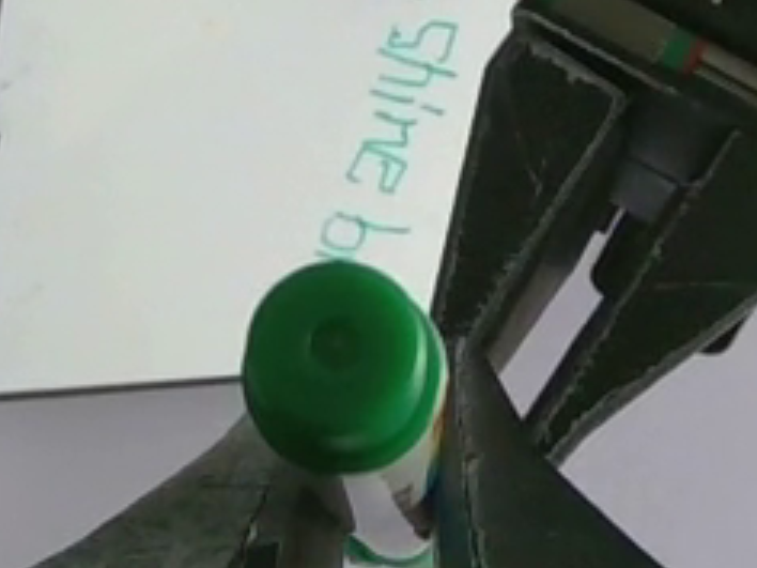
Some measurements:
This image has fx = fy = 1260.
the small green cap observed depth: 10.1cm
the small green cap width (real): 1.6cm
